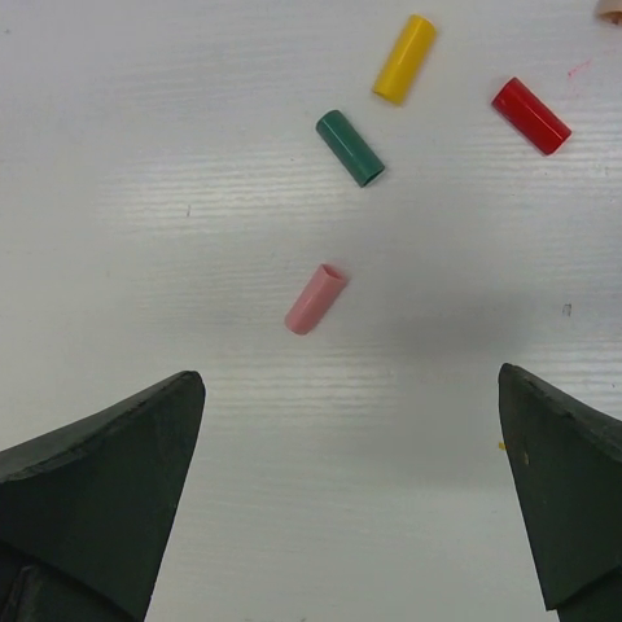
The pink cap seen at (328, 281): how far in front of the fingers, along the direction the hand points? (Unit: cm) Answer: 6.4 cm
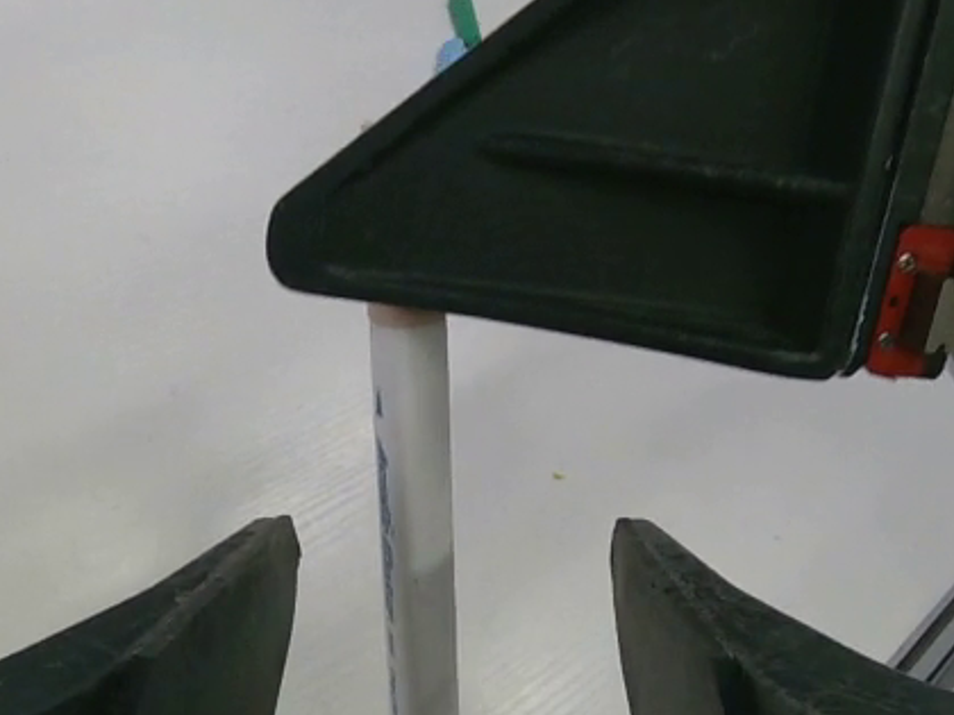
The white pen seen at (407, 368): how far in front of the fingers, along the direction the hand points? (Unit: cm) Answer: 1.0 cm
